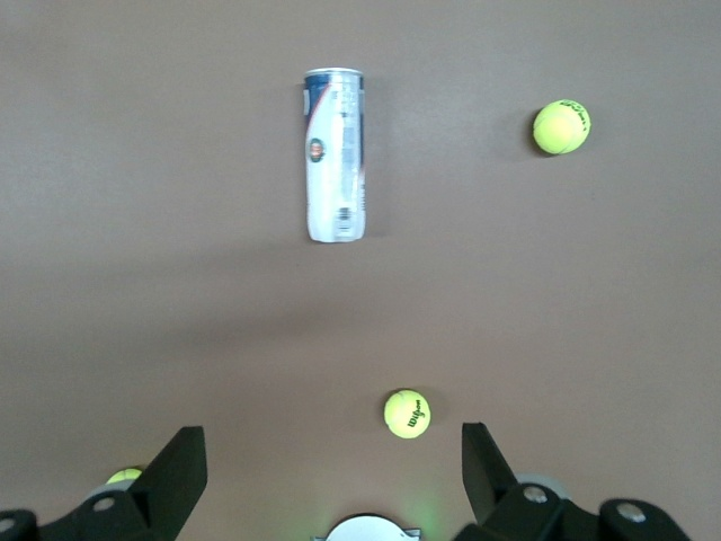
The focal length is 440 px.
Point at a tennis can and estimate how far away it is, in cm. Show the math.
Location: (335, 154)
Edge pixels: (334, 68), (335, 242)
Size in pixels = sqrt((335 - 334)^2 + (242 - 68)^2) = 174 px
Actual size: about 21.1 cm
Distance from the camera = focal length * actual size / size in pixels = 440 * 21.1 / 174 = 53.4 cm
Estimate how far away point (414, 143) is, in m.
0.60
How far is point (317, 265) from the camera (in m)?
0.64
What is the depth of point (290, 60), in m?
0.58
